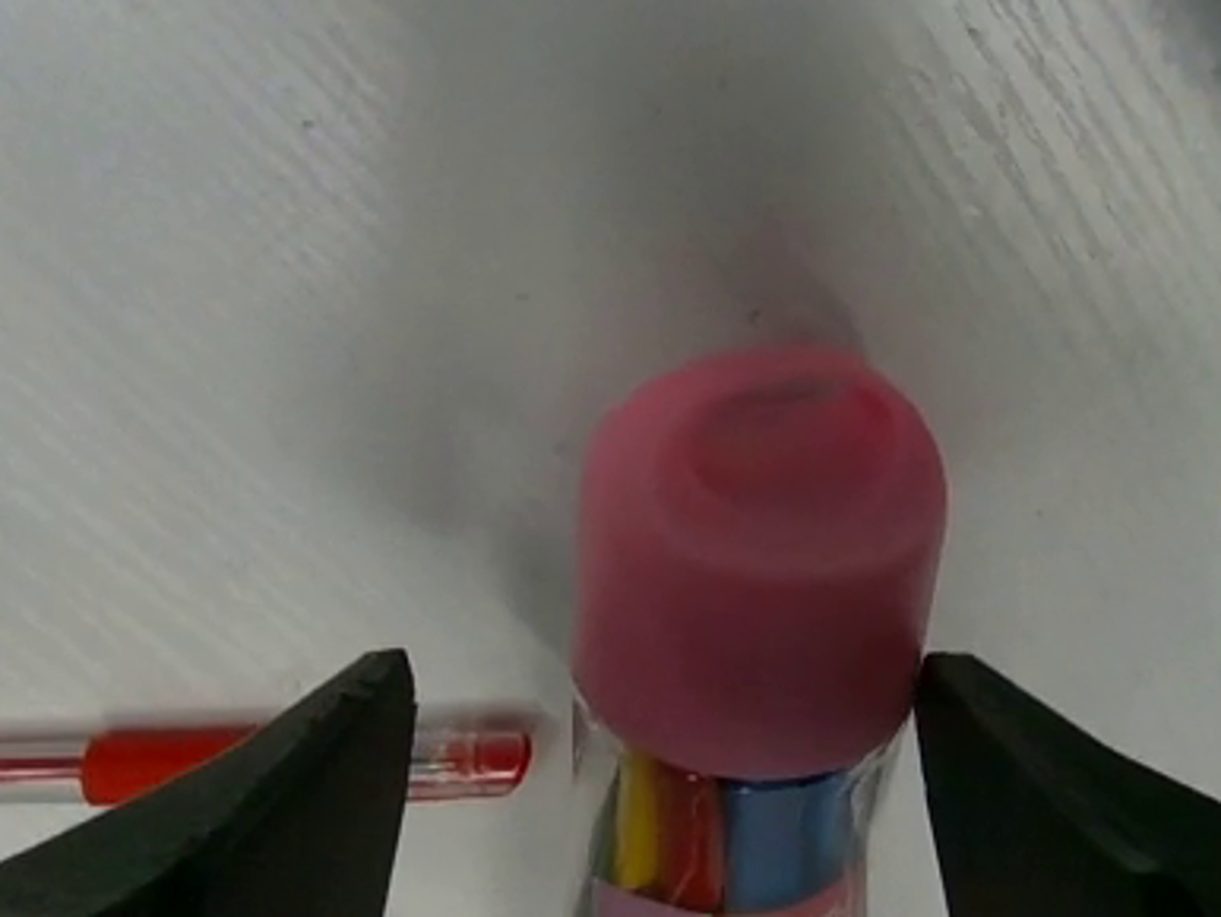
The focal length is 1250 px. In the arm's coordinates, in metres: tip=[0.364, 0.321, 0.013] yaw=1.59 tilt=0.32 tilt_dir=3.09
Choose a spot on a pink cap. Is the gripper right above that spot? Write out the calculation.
Pink cap: at (741, 769)
Where the gripper would land: (660, 684)
Offset right in the image ≈ 0.008 m
Offset up in the image ≈ 0.003 m
Image right, in the arm's axes = (cos(yaw), sin(yaw)) = (cos(1.59), sin(1.59)) = (-0.019, 1.000)
Image up, in the arm's axes = (-sin(yaw), cos(yaw)) = (-1.000, -0.019)
Move = offset right × image right + offset up × image up = 0.008 × (-0.019, 1.000) + 0.003 × (-1.000, -0.019) = (-0.003, 0.008) m
Target = tip + move = (0.364, 0.321) + (-0.003, 0.008) = (0.361, 0.329) m
Length of the move = √((-0.003)² + 0.008²) = 0.009 m
Lined up (within 0.02 m)? 0.009 < 0.02, so yes
